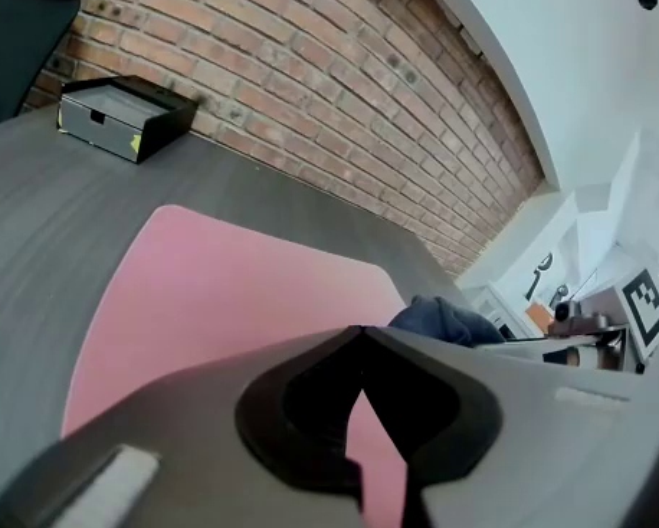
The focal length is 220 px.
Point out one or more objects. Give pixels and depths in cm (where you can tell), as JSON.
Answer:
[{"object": "black box", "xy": [127, 115]}, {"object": "cloth", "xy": [443, 320], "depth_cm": 15.5}]

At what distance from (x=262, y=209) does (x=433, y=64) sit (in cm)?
64.4

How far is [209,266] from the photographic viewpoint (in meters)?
0.26

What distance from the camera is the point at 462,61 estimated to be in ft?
1.36

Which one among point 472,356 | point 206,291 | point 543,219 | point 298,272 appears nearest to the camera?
point 472,356

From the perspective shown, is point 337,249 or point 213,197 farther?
point 337,249

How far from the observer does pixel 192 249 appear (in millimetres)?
259

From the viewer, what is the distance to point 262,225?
1.237 ft

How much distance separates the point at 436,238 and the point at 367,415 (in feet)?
2.99

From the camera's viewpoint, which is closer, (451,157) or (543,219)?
(451,157)

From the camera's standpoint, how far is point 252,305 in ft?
0.84

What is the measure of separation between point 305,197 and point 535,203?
1308 mm

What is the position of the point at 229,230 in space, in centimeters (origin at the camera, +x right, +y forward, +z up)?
(-15.3, 32.0, 4.7)

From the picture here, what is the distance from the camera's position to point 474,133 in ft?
1.97

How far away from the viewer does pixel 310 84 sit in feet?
1.45

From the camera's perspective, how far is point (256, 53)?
0.37 meters

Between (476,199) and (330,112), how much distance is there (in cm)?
77.8

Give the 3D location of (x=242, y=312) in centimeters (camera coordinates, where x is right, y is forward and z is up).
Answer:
(-9.8, 24.3, -5.6)
